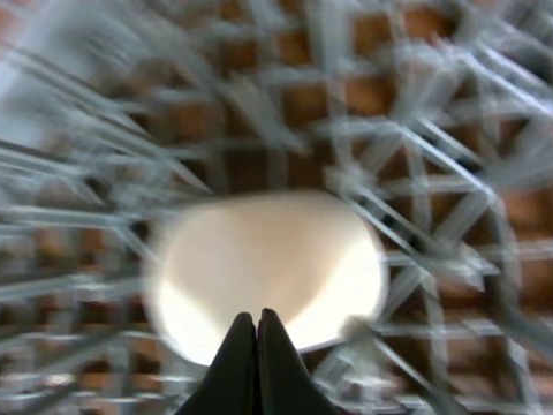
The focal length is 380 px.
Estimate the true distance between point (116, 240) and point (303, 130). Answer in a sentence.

distance from point (116, 240) to point (303, 130) is roughly 140 mm

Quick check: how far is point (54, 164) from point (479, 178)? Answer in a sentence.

The actual distance between point (54, 164) and point (479, 178) is close to 257 mm.

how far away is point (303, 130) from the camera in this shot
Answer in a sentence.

The distance between the lens and point (303, 130) is 231 mm.

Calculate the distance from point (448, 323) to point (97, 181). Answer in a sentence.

Going straight from point (448, 323) to point (97, 181) covers 234 mm.

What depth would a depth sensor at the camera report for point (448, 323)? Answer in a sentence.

The distance between the lens and point (448, 323) is 211 mm.

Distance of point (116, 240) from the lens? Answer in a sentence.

The camera sees point (116, 240) at a depth of 239 mm.

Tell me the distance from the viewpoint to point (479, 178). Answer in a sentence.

Point (479, 178) sits 206 mm from the camera.

